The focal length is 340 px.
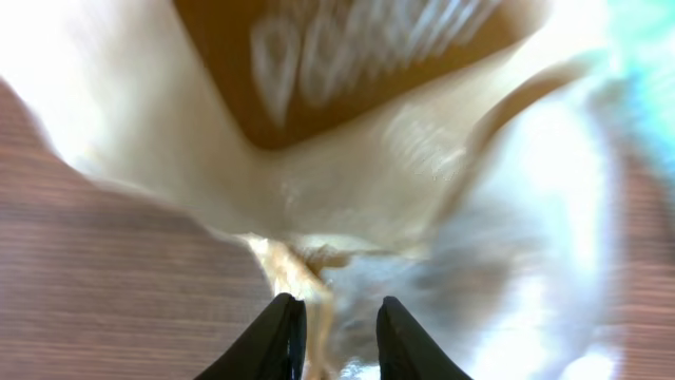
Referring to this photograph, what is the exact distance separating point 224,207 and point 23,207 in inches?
2.79

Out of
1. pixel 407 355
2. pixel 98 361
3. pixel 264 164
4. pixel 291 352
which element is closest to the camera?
pixel 407 355

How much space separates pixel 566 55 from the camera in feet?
0.331

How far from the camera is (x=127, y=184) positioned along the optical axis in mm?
116

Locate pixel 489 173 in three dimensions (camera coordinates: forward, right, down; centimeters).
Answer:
(11.6, 5.1, -0.6)

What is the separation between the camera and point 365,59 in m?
0.102

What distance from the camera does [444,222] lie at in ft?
0.405

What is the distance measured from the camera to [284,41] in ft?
0.328

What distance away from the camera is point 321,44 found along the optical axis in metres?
0.101

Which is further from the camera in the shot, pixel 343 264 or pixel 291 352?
pixel 343 264

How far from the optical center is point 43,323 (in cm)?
14.1

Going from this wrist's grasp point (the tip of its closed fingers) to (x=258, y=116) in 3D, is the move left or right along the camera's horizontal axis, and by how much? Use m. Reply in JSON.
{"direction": "left", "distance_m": 0.024}

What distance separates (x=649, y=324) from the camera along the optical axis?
0.472 feet

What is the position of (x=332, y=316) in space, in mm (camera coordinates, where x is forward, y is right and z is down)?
(136, -2, 49)

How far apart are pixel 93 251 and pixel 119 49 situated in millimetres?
75

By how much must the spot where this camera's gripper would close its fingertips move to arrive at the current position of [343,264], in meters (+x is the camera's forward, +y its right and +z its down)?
(0.034, 0.003, -0.006)

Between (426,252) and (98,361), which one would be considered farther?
(98,361)

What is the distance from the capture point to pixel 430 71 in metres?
0.103

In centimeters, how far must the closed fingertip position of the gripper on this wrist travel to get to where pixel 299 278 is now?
3.8

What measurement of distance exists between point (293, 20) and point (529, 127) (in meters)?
0.081

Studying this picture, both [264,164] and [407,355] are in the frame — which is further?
[264,164]

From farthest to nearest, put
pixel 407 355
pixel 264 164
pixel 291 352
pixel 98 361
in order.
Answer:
1. pixel 98 361
2. pixel 264 164
3. pixel 291 352
4. pixel 407 355

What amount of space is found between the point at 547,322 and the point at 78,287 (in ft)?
0.628

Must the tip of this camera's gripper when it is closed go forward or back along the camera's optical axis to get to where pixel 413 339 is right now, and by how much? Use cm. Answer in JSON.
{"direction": "back", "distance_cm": 2.7}

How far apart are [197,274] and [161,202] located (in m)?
0.032

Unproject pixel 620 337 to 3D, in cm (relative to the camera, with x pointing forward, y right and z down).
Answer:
(14.6, 12.2, 6.3)

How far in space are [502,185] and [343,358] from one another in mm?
93
